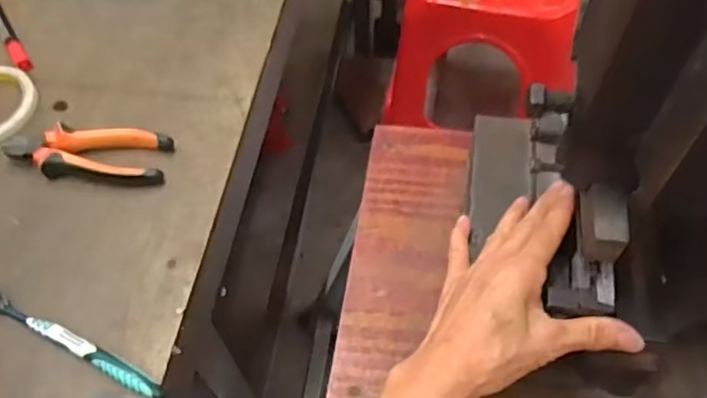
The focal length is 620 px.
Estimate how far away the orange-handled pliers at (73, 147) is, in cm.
56.2
